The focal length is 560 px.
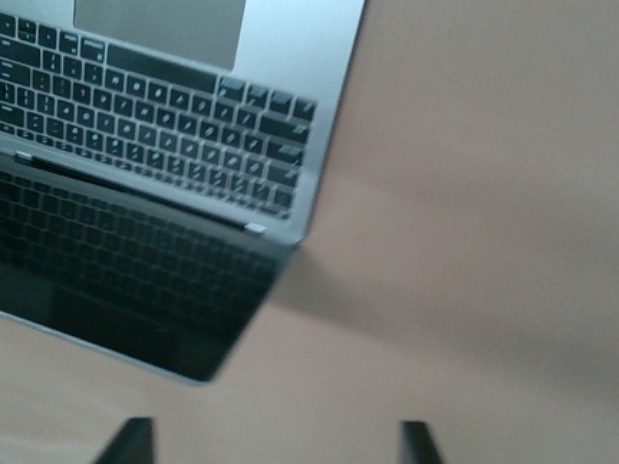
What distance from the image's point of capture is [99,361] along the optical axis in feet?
1.888

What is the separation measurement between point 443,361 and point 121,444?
397 mm

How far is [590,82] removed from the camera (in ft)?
1.277

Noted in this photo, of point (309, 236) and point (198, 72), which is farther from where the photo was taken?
point (309, 236)

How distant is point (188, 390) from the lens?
1.850 feet

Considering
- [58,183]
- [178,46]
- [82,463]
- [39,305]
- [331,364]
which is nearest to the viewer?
[39,305]

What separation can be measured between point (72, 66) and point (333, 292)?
0.945 ft

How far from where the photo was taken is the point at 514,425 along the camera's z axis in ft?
1.638

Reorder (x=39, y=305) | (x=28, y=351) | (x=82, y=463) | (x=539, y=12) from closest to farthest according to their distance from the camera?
(x=39, y=305) → (x=539, y=12) → (x=28, y=351) → (x=82, y=463)

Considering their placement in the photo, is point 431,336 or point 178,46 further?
point 431,336

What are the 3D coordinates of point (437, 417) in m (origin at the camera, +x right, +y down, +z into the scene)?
(0.119, 0.173, 0.513)

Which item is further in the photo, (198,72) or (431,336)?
(431,336)

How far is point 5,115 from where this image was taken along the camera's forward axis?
488 mm

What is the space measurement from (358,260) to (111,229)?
200 mm

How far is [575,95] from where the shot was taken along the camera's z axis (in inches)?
15.53

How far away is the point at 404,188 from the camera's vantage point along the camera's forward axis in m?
0.444

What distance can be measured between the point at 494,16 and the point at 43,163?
0.392m

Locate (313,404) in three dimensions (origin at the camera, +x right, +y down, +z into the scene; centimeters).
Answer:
(0.4, 16.8, 53.7)

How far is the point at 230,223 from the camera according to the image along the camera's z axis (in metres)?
0.480

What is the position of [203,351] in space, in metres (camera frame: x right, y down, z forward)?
(-0.059, 0.067, 0.310)

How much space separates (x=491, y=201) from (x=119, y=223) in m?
0.290

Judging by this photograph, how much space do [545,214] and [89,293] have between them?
0.332 meters

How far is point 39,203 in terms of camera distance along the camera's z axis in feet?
1.408
